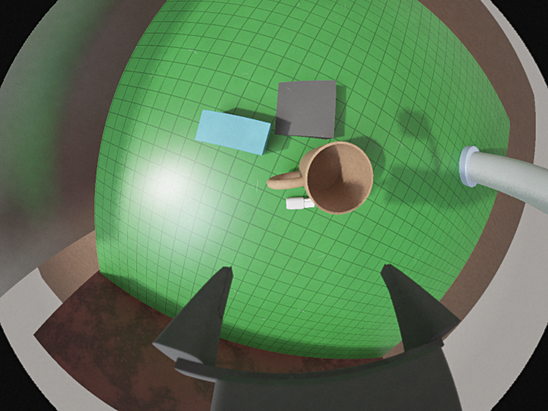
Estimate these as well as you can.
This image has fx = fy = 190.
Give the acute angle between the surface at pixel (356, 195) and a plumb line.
3 deg

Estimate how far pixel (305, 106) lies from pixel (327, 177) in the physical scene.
10.3 cm

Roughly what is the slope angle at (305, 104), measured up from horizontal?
26 deg

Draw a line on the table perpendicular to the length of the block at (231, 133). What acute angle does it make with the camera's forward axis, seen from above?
16 deg

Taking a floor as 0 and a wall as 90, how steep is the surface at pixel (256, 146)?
0 deg

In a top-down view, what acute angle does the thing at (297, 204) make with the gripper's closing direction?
3 deg

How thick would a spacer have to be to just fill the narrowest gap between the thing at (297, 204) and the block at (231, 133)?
6.8 cm

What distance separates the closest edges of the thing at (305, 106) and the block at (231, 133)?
0.5 cm

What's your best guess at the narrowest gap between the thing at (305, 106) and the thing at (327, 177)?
1.1 cm

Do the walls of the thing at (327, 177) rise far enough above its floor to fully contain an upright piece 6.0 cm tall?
yes

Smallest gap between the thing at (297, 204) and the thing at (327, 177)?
1.0 cm

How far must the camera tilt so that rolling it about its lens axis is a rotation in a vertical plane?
73 deg

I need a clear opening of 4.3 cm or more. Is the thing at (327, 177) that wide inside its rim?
yes

